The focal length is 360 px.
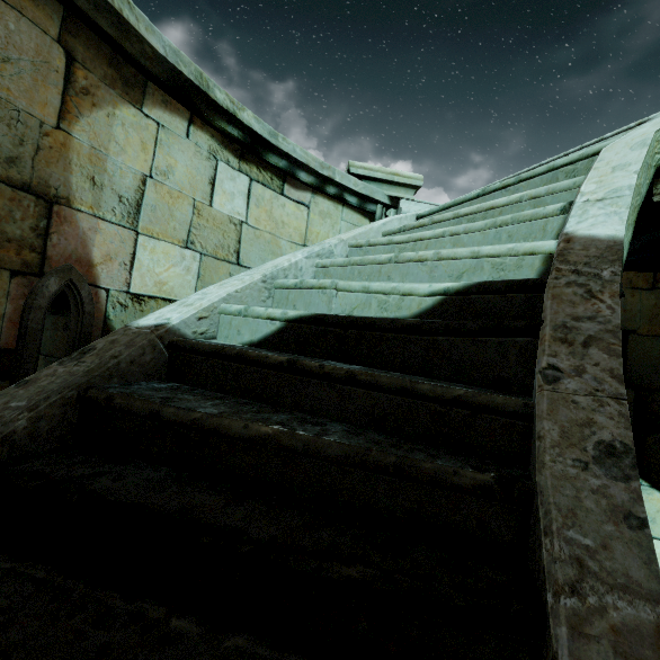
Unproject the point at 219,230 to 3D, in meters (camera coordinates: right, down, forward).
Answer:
(-0.93, -0.84, 3.04)

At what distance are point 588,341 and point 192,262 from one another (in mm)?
2617

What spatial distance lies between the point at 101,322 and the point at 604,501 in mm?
2638

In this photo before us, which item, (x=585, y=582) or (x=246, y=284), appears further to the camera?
(x=246, y=284)

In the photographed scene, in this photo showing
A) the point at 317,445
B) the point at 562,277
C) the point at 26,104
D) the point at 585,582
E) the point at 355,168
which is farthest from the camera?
the point at 355,168

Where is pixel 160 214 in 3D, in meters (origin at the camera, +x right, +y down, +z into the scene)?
(-1.20, -0.83, 2.58)

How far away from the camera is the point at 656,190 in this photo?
2.16 m

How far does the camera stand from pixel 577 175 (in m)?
2.51

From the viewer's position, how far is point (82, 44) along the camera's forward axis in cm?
203

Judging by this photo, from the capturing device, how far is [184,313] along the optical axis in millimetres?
2337

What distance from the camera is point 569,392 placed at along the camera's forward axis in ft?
4.13

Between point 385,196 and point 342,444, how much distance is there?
11.7ft

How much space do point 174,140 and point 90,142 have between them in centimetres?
61

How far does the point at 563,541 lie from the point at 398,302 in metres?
1.46

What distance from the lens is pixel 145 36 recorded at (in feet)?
7.27

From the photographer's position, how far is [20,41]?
1761 millimetres

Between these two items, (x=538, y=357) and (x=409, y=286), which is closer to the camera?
(x=538, y=357)

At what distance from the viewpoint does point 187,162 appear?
272cm

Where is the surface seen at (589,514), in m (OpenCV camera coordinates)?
(0.74, 0.52, 1.02)

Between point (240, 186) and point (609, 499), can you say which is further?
point (240, 186)

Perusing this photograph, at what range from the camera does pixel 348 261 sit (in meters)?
3.00

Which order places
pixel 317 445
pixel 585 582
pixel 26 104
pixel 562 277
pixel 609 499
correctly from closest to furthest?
pixel 585 582 < pixel 609 499 < pixel 317 445 < pixel 562 277 < pixel 26 104

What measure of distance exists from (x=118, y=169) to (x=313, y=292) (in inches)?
58.3
